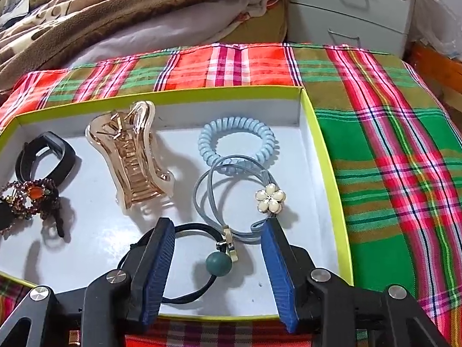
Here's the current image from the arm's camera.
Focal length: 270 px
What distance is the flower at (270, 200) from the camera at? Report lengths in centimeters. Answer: about 14.3 centimeters
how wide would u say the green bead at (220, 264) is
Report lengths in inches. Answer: about 0.5 inches
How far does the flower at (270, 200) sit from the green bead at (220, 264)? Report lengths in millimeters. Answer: about 45 millimeters
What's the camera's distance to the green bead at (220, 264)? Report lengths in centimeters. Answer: about 12.2 centimeters
